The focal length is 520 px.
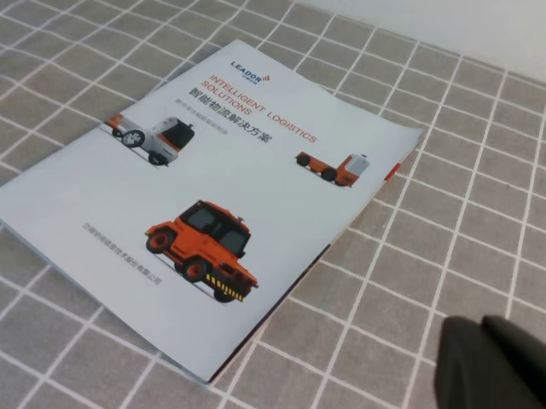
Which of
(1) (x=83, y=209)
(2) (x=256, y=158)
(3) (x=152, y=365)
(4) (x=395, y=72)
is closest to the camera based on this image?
(3) (x=152, y=365)

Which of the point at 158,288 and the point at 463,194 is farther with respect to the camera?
the point at 463,194

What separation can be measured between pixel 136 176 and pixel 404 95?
0.246 m

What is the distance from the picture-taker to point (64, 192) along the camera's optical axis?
34.6 centimetres

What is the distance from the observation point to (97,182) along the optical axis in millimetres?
354

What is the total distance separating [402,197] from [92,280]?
0.735ft

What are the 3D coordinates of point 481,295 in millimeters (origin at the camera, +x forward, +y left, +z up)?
(342, -142, -50)

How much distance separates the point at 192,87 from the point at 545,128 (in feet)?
1.006

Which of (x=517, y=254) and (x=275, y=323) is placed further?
(x=517, y=254)

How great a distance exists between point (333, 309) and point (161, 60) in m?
0.259

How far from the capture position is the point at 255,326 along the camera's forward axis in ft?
1.008

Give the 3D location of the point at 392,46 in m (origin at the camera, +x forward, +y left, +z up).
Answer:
(0.499, -0.123, 0.165)

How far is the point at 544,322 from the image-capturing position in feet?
1.102

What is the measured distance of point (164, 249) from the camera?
1.082 ft

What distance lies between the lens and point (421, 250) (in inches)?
14.08

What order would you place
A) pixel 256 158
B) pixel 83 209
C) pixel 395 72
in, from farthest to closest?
pixel 395 72 > pixel 256 158 > pixel 83 209

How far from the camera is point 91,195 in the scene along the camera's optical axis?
0.347 m

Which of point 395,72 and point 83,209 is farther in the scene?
point 395,72

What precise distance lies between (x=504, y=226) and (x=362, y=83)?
0.172 m

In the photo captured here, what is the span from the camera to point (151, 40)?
454 millimetres

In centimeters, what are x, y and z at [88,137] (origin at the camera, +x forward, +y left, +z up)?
(37.7, 12.7, 5.9)

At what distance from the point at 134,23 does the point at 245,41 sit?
0.326 feet

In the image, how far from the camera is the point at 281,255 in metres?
0.339
